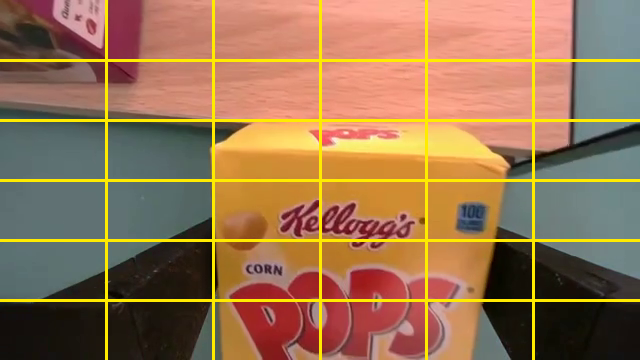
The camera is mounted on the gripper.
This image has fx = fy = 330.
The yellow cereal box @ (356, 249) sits 25 mm from the gripper's fingertips.
